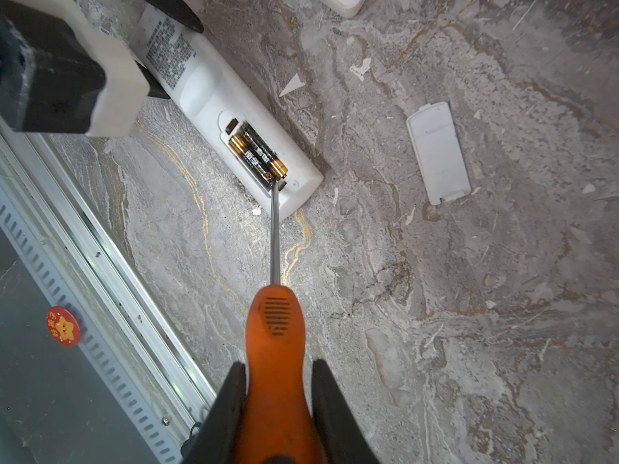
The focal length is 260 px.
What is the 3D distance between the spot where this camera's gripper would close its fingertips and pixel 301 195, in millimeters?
121

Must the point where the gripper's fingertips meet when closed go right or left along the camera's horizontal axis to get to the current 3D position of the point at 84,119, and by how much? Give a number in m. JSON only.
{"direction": "left", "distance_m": 0.077}

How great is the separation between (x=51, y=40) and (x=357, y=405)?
0.290 m

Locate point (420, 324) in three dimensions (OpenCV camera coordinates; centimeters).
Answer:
(8.3, 6.7, 21.4)

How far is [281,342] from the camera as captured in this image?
0.276ft

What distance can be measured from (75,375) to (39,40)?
1.229 feet

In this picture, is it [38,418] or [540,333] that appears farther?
[38,418]

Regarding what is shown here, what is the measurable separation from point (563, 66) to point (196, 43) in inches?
9.06

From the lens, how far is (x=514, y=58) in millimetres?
172

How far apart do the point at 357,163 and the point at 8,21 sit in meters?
0.181

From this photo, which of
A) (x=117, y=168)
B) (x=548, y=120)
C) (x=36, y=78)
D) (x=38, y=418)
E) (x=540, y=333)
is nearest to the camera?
(x=36, y=78)

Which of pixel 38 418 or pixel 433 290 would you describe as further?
pixel 38 418

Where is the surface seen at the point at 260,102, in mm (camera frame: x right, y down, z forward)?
(-37, -90, 186)

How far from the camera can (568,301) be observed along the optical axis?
0.197 metres

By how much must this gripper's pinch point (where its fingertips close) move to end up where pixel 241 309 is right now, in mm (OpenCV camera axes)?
(-51, 18, 142)

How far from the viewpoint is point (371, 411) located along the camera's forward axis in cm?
23.6

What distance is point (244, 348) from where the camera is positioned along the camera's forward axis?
0.244m

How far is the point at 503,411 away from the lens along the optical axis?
21.9 cm

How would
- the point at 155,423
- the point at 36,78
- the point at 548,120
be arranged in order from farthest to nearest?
1. the point at 155,423
2. the point at 548,120
3. the point at 36,78

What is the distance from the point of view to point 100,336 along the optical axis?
0.269m

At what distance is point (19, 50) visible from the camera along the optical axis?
0.067 meters

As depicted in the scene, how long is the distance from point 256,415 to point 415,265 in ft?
0.540

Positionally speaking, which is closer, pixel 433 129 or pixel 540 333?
pixel 433 129

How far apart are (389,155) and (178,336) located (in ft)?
0.831

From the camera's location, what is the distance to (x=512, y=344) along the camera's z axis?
0.208m

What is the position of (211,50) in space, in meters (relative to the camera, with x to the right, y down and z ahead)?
(-0.072, -0.123, 0.178)

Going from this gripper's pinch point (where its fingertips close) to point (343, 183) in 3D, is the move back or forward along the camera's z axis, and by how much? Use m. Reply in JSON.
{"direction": "forward", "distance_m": 0.106}
